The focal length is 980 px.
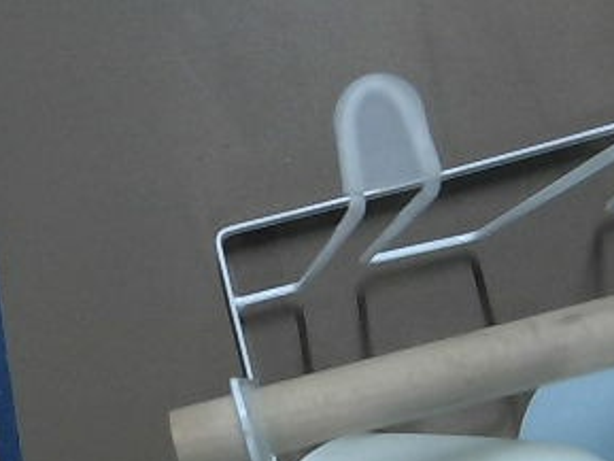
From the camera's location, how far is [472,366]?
0.189 metres

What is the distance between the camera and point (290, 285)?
1.185 ft

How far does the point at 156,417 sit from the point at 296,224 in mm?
89

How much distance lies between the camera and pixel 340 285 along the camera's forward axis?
364mm

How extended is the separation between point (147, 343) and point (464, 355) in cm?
19.6

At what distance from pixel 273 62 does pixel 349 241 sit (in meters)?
0.074

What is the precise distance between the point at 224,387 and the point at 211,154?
8.8 centimetres

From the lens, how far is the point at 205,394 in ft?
1.181

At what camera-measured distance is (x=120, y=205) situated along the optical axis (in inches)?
14.56

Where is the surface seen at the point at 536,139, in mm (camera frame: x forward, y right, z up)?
(374, 83, 33)

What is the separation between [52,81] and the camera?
1.235 feet

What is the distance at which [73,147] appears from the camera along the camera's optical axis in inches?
14.68

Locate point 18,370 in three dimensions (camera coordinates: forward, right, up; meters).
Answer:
(0.361, -0.109, -0.053)

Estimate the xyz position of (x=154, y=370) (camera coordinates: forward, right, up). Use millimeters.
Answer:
(361, -57, -52)

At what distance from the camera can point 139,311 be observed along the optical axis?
0.364 meters

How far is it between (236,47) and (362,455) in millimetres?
186

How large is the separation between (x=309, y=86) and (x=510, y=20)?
7.8 cm

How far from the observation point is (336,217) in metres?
0.368
